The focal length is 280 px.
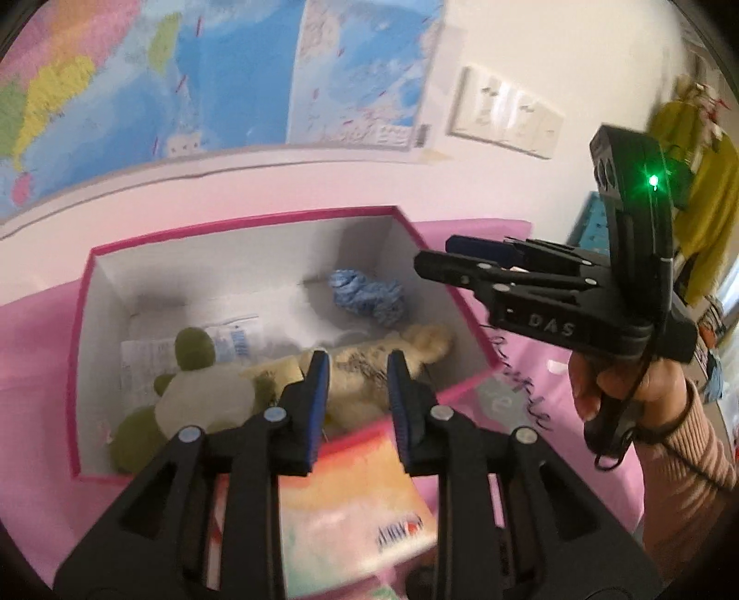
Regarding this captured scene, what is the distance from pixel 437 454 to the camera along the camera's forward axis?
2.57 inches

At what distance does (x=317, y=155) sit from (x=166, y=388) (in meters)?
0.225

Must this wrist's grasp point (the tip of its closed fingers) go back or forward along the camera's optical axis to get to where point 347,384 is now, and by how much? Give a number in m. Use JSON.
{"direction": "forward", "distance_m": 0.062}

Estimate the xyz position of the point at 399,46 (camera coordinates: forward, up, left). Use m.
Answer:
(0.183, 0.218, -0.036)

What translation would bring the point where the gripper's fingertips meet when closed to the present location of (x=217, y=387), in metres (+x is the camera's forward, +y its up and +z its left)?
(0.010, -0.021, 0.080)

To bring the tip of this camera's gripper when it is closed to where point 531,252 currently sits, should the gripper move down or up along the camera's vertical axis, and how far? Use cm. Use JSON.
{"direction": "up", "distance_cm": 6.0}

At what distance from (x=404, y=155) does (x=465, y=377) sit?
0.226 m

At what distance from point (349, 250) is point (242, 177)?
125 mm

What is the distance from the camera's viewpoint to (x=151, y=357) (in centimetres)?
18.6

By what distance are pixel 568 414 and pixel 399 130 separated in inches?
14.37

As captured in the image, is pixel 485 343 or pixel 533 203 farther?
pixel 533 203

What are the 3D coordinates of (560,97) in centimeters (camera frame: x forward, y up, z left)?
(27.8, 29.7, -31.2)

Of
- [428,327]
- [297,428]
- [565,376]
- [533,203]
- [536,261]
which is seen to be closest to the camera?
[297,428]

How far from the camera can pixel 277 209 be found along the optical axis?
264 mm

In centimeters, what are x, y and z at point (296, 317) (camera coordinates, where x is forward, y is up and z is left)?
(26.6, -2.6, 5.9)

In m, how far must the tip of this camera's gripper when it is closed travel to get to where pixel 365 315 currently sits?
0.154

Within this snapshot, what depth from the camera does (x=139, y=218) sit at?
19.7 centimetres

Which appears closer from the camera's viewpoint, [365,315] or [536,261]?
[536,261]

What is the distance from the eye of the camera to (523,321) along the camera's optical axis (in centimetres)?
10.3

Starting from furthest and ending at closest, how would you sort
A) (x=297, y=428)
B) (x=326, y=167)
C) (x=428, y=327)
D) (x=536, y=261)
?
(x=326, y=167)
(x=428, y=327)
(x=536, y=261)
(x=297, y=428)

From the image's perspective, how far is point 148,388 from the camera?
0.556 feet

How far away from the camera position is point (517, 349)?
0.959 ft

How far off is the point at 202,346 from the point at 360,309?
15.8cm

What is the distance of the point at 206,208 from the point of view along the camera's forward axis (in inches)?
8.97

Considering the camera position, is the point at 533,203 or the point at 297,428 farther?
the point at 533,203

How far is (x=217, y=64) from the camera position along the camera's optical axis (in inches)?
5.58

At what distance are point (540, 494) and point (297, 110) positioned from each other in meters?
0.268
